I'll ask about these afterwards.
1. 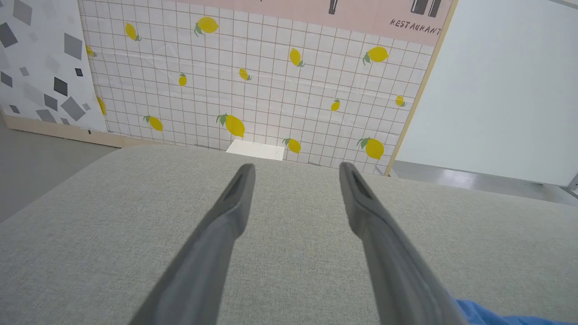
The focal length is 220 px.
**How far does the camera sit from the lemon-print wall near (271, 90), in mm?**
Looks like 843 mm.

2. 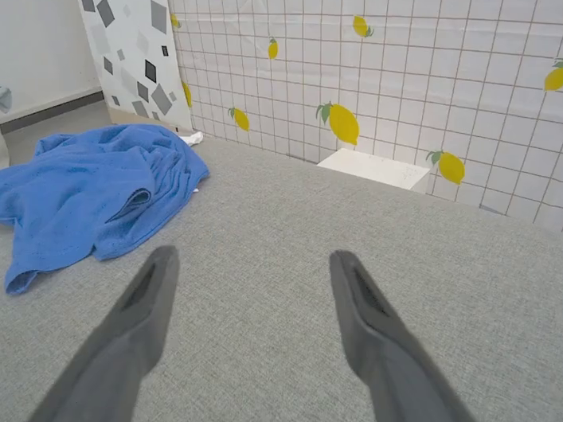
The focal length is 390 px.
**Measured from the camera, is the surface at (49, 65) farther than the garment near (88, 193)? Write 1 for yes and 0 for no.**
1

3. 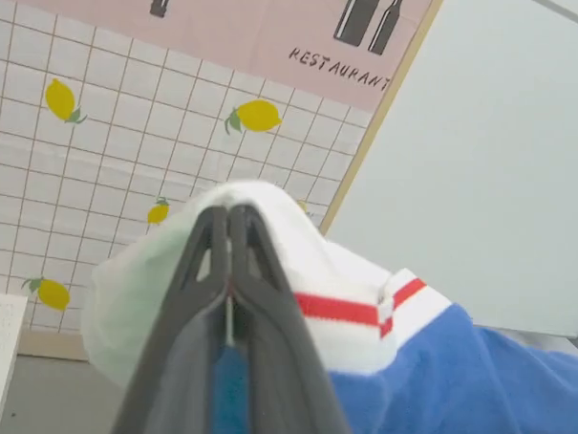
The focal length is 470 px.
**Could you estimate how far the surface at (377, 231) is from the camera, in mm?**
1172 mm, roughly.

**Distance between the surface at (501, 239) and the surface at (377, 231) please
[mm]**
About 377 mm, straight-line.

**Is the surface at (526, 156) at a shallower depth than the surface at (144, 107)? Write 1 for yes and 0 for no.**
0

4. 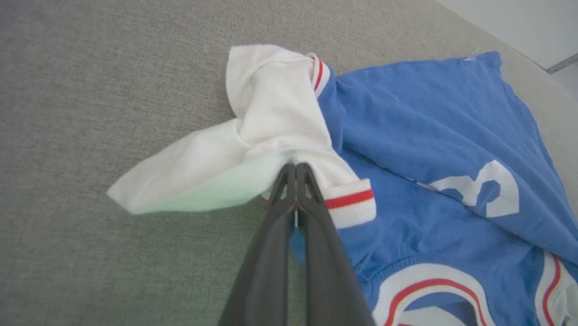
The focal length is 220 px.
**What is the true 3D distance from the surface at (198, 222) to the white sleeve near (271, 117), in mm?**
Just about 73 mm.

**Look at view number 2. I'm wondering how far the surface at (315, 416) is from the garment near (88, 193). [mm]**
Straight line: 262 mm.

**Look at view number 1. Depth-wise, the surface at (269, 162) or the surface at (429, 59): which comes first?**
Should be the surface at (269, 162).

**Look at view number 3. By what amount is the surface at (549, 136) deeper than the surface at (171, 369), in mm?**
1126 mm behind.

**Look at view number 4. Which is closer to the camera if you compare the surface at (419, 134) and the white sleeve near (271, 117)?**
Should be the white sleeve near (271, 117).

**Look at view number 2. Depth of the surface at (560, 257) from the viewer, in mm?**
306 mm, roughly.

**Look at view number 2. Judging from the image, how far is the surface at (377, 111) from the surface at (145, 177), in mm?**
Roughly 694 mm in a straight line.

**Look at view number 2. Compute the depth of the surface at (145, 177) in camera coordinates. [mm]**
The depth is 328 mm.

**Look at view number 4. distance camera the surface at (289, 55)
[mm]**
Approximately 143 mm.

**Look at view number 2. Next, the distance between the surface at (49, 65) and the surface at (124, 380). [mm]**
It's about 2152 mm.

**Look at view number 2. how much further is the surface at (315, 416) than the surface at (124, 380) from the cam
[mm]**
Roughly 122 mm.

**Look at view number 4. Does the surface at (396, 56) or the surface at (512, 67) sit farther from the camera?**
The surface at (512, 67), it's more distant.

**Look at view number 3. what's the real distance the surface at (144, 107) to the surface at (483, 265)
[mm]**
Just about 1061 mm.

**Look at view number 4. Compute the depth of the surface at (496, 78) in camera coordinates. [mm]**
I'd say 277 mm.

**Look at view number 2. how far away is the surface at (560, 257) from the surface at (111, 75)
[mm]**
It's about 1603 mm.

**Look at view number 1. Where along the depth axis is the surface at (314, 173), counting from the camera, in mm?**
Maybe 402 mm.

